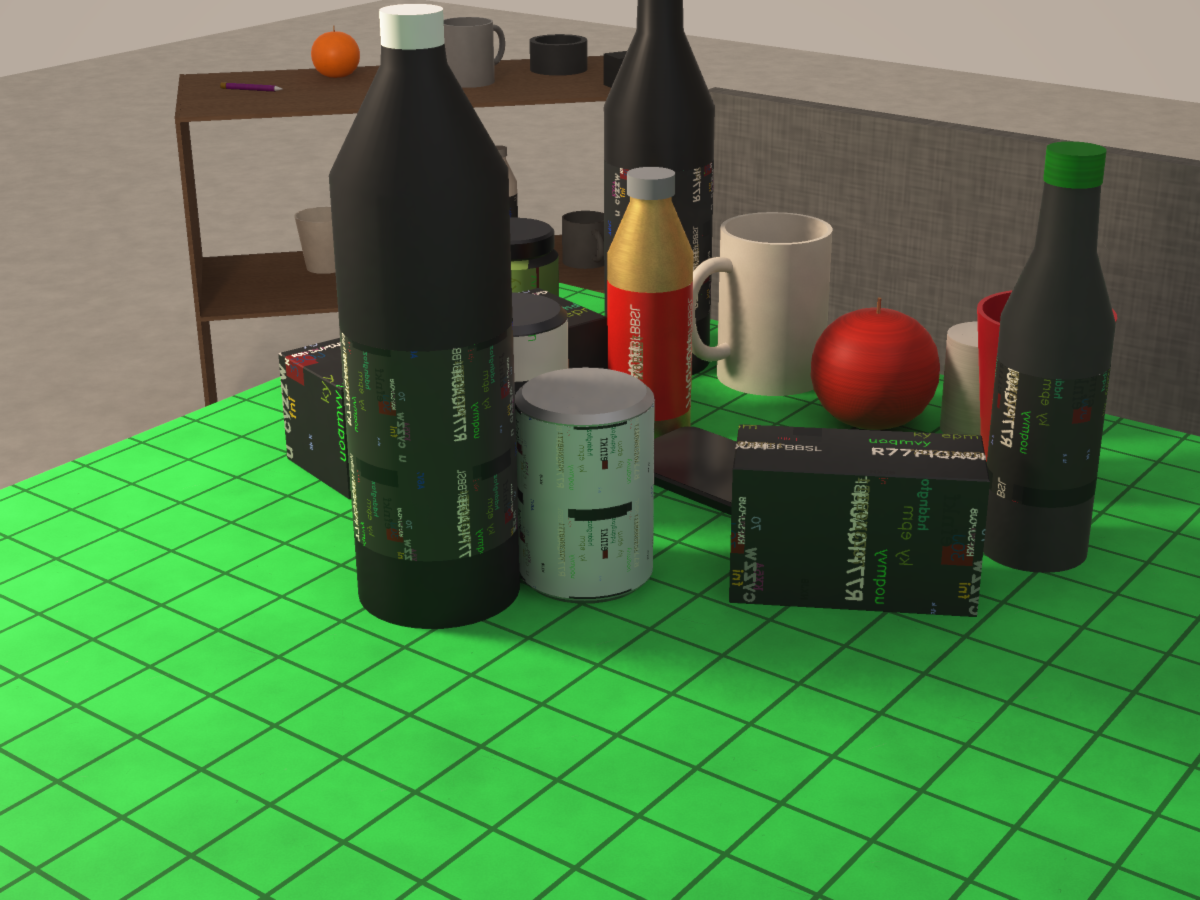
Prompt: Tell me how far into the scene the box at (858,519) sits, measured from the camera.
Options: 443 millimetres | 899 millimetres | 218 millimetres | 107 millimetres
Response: 899 millimetres

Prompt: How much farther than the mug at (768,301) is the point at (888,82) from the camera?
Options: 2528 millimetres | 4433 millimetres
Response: 4433 millimetres

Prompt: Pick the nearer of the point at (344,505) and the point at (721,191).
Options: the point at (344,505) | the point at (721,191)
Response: the point at (344,505)

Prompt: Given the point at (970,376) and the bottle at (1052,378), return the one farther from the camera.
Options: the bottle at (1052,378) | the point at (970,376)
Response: the point at (970,376)

